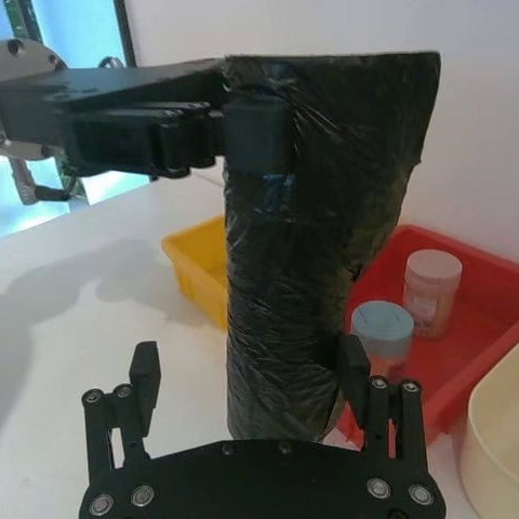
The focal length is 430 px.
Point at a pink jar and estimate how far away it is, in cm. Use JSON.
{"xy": [435, 270], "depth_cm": 40.2}
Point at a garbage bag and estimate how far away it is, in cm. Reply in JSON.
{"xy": [307, 227], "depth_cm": 12.7}
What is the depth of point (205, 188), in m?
0.828
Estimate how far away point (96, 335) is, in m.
0.507
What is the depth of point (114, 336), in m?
0.503
